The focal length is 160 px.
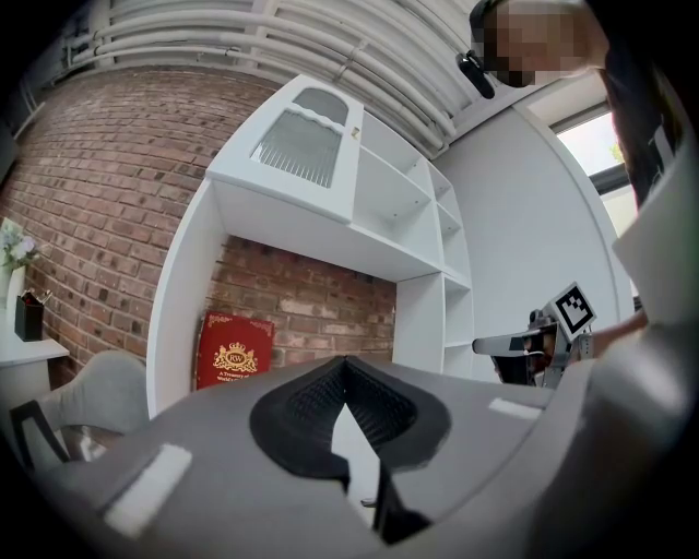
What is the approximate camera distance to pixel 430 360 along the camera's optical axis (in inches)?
19.49

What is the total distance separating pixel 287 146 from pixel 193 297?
401mm

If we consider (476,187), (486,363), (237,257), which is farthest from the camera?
(476,187)

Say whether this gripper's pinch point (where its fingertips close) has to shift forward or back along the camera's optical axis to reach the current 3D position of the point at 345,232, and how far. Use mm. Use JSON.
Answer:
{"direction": "forward", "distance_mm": 272}

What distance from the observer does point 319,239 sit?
432 millimetres

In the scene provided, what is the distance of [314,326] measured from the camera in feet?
1.94

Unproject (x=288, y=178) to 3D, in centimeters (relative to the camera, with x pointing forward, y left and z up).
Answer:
(28.7, 11.3, 19.4)

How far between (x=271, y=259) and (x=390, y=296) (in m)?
0.58

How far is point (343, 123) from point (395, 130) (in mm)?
1093

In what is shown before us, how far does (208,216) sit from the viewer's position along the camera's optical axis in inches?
10.51

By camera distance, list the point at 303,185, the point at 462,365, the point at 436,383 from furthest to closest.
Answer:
the point at 462,365 → the point at 303,185 → the point at 436,383

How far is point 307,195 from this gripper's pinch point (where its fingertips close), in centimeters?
29.8

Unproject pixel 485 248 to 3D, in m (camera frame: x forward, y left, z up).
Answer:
(0.967, -0.994, 0.203)

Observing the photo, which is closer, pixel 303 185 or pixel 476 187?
pixel 303 185

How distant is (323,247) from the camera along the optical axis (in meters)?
0.48

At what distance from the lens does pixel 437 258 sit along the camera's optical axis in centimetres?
56.5

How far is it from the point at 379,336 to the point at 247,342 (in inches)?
22.34

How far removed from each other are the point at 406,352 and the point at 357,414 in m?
0.60

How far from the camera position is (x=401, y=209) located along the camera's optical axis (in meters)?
0.72

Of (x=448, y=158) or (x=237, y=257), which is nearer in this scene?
(x=237, y=257)

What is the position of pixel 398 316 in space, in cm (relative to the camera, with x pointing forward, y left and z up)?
(68.7, -22.4, -17.2)

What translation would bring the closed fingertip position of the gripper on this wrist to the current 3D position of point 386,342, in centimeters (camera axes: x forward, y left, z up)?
(64.4, -18.3, -26.5)

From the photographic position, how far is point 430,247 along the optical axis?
1.970 ft

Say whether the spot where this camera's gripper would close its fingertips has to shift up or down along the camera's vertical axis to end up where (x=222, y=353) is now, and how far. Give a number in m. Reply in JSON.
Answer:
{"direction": "down", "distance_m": 0.132}

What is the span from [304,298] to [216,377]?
14.57 inches

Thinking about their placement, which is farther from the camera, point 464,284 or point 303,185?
point 464,284

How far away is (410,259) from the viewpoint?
489 mm
